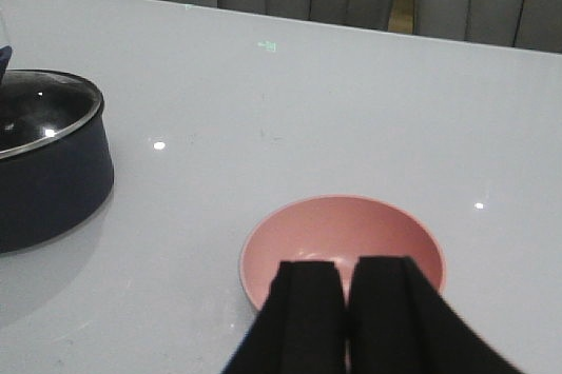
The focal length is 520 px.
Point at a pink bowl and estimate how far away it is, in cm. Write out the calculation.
Location: (338, 229)
Edge pixels: (242, 257), (433, 238)
Span in pixels = sqrt((433 - 242)^2 + (257 - 238)^2) = 192 px
True span ≈ 13.6 cm
Depth = focal length * true span / span in pixels = 520 * 13.6 / 192 = 36.8 cm
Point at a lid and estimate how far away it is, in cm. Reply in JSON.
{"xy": [45, 104], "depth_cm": 43.4}
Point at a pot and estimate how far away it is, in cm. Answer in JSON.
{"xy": [57, 176], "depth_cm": 40.8}
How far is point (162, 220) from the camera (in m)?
0.46
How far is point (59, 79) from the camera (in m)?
0.48
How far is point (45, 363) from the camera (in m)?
0.34
